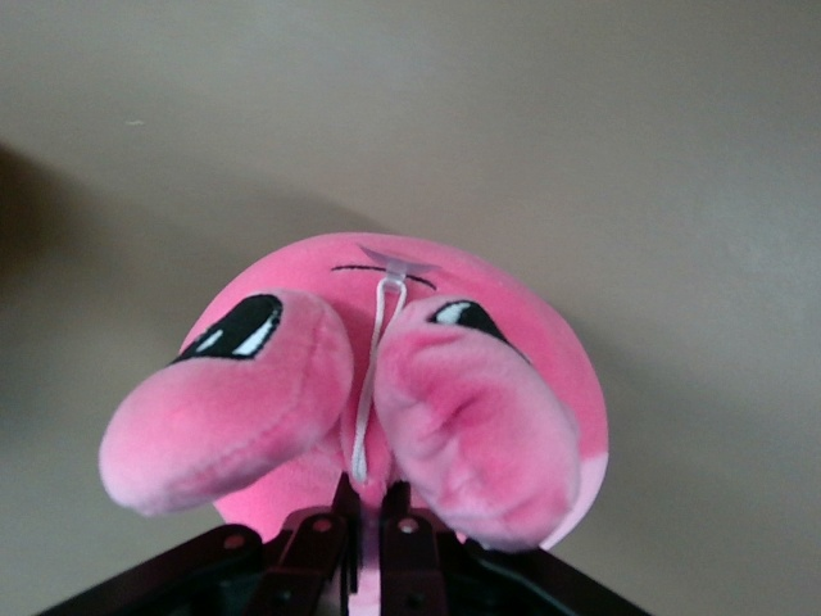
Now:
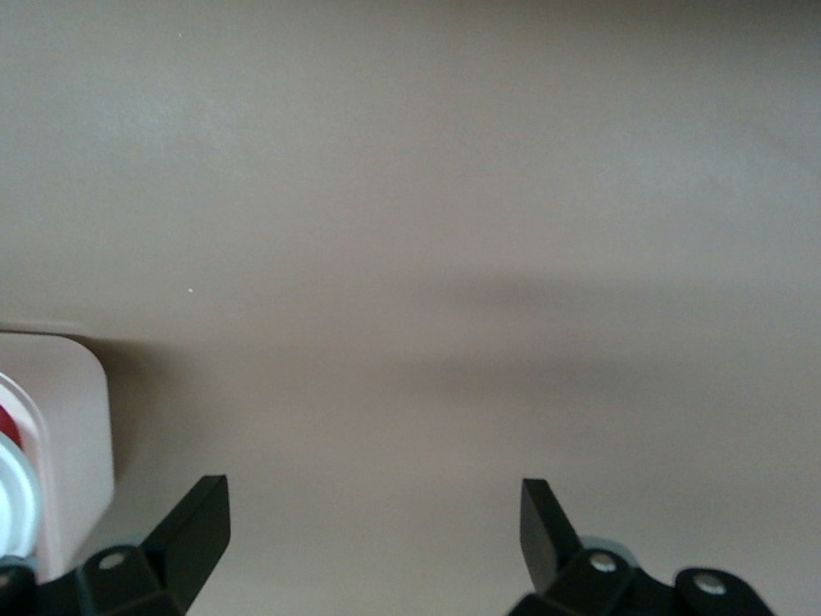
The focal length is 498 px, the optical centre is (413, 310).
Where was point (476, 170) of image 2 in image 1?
[605, 112]
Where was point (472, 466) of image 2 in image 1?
hidden
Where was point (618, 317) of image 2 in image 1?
[705, 407]
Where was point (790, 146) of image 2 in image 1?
out of view
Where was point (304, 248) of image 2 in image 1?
[316, 125]
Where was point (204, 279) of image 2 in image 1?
[166, 111]
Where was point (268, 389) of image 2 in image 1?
[197, 298]
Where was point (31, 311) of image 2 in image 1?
out of view
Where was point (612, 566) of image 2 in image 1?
on the gripper
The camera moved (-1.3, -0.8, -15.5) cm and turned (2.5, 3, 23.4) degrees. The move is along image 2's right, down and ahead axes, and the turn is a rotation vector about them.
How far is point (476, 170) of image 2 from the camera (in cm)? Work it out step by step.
Same point in image 1: (605, 112)
Lens distortion: small
Without the rotation = (605, 112) rotated by (-2.5, -3, -23.4) degrees = (487, 86)
Shift in y = 86 − 170 = -84 px
Pixels from centre = 86 − 310 = -224 px
Depth = (focal length × move down − pixels from centre × move ahead) ÷ shift = (498 × (-0.8) − (-224) × (-15.5)) ÷ (-84) = (-398.4 − 3472) ÷ (-84) = -3870.4 ÷ (-84) = 46.1 cm
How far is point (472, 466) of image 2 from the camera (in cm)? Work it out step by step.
Same point in image 1: hidden, so can't triangulate
Depth by eye ≈ 52.4 cm
